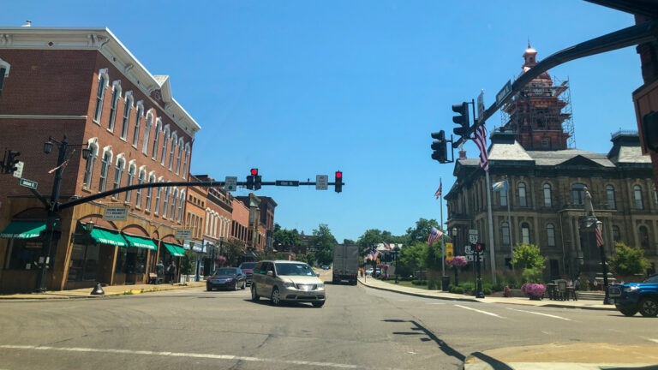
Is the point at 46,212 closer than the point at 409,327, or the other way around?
the point at 409,327

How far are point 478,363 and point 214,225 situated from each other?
46.7 metres

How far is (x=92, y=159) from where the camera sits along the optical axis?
24.2m

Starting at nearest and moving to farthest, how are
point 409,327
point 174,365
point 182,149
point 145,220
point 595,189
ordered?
point 174,365 < point 409,327 < point 145,220 < point 182,149 < point 595,189

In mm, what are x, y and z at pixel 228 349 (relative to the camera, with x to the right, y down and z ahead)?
(-1776, 2895, 7422)

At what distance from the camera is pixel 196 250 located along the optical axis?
42.8 metres

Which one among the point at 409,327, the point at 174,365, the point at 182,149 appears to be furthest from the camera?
the point at 182,149

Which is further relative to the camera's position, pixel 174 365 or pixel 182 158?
pixel 182 158

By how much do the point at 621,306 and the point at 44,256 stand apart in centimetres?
2449

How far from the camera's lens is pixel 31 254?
878 inches

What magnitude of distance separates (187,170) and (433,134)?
107 ft

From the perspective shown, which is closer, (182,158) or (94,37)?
(94,37)

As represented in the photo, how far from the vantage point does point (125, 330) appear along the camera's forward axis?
361 inches

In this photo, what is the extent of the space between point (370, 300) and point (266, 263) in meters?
6.90

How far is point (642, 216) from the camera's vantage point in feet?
172

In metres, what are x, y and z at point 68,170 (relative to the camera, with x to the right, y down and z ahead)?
(-14.02, -0.76, 22.67)

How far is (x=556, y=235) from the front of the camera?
172 feet

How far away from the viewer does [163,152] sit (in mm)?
34688

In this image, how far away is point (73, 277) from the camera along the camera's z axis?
2322 centimetres

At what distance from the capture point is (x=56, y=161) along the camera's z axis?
76.2 feet

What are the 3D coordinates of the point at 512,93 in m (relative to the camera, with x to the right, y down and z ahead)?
(3.93, -1.95, 9.00)

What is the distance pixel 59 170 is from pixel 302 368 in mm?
19062

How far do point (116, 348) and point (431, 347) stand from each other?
5.78m
